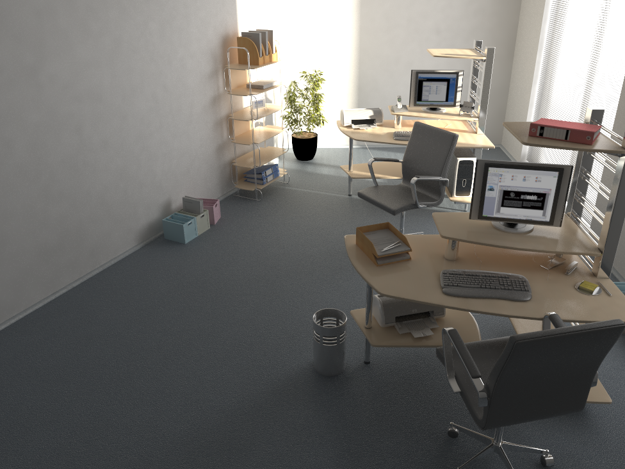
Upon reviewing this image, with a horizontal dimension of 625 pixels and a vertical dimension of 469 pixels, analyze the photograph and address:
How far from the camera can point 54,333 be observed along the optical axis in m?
3.99

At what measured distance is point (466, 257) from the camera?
340 cm

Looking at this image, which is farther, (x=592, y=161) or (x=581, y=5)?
(x=581, y=5)

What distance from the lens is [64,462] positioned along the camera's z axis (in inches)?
117

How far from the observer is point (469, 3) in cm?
687

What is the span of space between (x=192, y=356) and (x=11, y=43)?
236 cm

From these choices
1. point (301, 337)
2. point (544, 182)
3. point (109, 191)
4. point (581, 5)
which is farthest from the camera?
point (581, 5)

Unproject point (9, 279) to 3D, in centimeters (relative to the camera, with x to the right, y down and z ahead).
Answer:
(-215, 32, 404)

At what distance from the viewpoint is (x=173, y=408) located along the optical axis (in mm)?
3325

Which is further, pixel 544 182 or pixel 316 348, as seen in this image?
pixel 316 348

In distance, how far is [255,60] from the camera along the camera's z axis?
5.60 meters

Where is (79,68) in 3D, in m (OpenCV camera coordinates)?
(-1.72, -1.23, 4.20)

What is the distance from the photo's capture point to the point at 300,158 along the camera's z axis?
7.18 m

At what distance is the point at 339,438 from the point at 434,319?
964 millimetres

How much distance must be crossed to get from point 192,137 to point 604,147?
12.3 feet

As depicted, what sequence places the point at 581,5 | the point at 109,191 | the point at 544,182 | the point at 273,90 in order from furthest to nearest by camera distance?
the point at 273,90 → the point at 581,5 → the point at 109,191 → the point at 544,182

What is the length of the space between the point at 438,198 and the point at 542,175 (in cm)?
161

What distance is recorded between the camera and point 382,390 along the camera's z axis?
11.3 feet

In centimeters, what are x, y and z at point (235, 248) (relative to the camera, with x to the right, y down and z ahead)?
(-69, 12, 510)

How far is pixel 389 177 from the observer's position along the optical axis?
19.3 feet

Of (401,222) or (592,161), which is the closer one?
(592,161)

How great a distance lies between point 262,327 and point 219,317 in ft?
1.16

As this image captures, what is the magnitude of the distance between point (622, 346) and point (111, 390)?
332cm
